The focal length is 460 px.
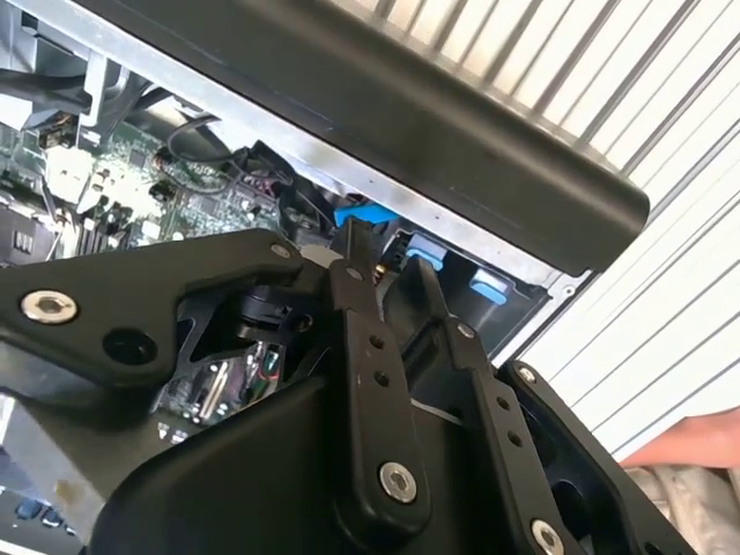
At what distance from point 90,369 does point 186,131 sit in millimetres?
305

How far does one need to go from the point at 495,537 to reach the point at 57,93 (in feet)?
0.776

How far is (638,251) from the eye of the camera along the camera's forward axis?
34.1 cm

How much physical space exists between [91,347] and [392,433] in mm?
48

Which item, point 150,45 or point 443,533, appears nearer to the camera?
point 443,533

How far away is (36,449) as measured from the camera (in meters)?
0.066

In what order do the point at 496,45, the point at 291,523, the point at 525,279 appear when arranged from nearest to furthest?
the point at 291,523 < the point at 525,279 < the point at 496,45

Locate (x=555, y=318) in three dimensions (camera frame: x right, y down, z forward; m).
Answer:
(0.078, 0.018, 0.190)

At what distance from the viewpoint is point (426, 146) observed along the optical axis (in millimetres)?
158

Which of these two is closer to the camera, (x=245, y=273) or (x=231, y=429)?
(x=231, y=429)

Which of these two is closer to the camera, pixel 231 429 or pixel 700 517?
pixel 231 429

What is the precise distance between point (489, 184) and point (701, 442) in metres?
0.576

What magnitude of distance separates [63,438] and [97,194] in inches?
13.52

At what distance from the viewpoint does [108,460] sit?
0.065 m

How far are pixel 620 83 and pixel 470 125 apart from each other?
18.9 centimetres

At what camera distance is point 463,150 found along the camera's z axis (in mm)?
159

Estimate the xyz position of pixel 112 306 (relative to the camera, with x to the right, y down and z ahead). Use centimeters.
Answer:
(-4.2, 0.5, 7.5)

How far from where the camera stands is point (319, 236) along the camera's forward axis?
1.093 feet

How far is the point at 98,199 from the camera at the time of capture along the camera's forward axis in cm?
35.4

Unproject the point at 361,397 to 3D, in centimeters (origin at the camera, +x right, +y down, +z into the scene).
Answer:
(-0.1, 2.1, 7.9)

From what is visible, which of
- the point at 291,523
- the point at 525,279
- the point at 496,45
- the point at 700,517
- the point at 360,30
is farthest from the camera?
the point at 700,517

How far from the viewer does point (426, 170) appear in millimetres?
163

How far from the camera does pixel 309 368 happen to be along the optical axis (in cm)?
10.4
